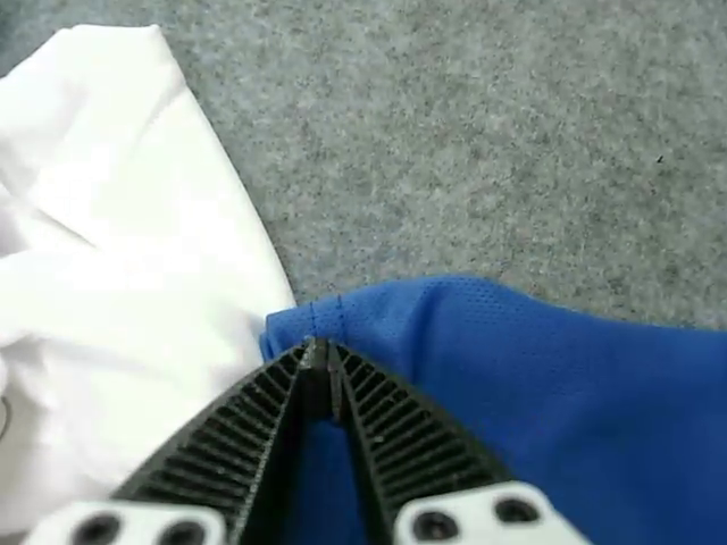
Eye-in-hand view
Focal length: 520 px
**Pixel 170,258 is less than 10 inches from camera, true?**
Yes.

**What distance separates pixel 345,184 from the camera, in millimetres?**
Approximately 148 millimetres.

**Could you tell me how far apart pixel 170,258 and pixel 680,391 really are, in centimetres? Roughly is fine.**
Approximately 13 centimetres.

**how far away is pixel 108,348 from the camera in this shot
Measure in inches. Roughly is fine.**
Approximately 5 inches.

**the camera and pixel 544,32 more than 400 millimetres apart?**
No.

